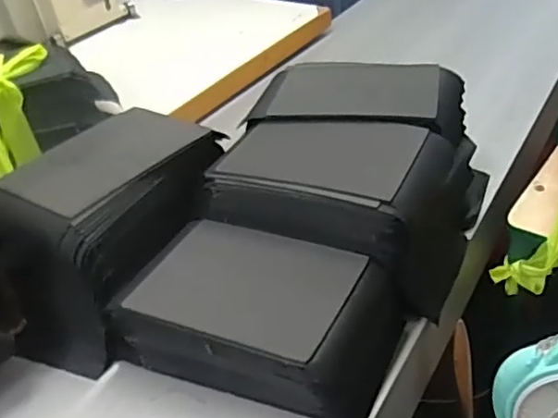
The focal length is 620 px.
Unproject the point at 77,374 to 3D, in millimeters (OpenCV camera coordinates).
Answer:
(-226, 188, 742)

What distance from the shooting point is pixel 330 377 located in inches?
22.94

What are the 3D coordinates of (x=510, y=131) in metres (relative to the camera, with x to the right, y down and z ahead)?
(0.388, -0.130, 0.999)

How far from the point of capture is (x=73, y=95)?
0.990 m

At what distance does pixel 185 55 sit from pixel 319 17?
330 millimetres

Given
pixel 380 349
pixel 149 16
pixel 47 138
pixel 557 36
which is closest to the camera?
pixel 380 349

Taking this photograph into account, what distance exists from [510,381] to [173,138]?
0.533m

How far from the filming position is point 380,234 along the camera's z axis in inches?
25.92

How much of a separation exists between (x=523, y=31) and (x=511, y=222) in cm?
66.2

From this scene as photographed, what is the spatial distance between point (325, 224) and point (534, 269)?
310mm

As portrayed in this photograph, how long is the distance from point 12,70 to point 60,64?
70 mm

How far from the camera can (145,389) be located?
70.1cm

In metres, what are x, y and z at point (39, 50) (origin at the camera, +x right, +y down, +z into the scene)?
(-0.356, -0.239, 0.976)

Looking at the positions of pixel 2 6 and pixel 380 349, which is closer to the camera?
pixel 380 349

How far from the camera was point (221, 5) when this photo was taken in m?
1.545

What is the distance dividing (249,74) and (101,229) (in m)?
0.622

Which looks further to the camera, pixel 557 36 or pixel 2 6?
pixel 2 6

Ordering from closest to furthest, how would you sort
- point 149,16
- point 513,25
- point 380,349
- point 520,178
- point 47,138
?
point 380,349 < point 520,178 < point 47,138 < point 513,25 < point 149,16

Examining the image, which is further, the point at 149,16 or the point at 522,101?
the point at 149,16

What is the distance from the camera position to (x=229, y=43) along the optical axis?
1.320 metres

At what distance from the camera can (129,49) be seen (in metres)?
1.332

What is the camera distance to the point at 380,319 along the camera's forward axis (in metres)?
0.662

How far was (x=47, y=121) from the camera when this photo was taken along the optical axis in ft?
3.213
